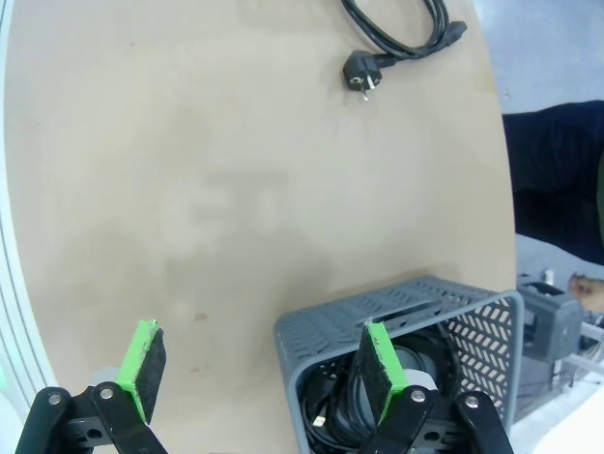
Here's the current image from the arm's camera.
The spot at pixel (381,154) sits 0.361 m from the camera.
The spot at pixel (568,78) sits 1.531 m from the camera.
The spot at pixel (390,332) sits 0.241 m from the camera.
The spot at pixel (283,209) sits 0.343 m from the camera.
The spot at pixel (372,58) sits 0.320 m from the camera.
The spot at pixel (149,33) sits 0.296 m from the camera.
